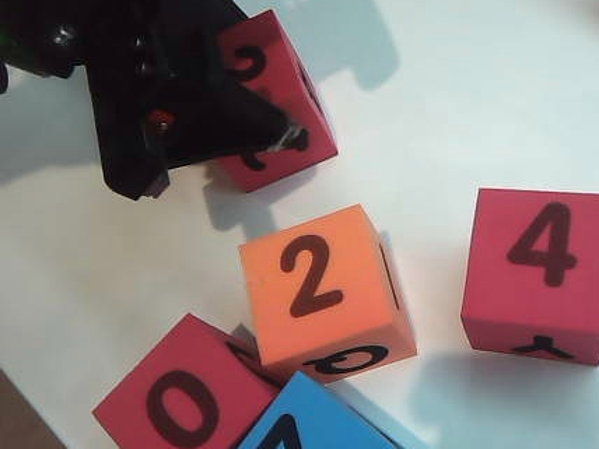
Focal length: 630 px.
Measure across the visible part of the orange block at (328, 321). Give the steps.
Real span ≈ 6.4 cm
Edges: (299, 225), (345, 375)
Span in pixels = sqrt((345 - 299)^2 + (375 - 225)^2) = 157 px
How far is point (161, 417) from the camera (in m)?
0.231
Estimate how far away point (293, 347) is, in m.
0.228
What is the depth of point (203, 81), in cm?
21.8
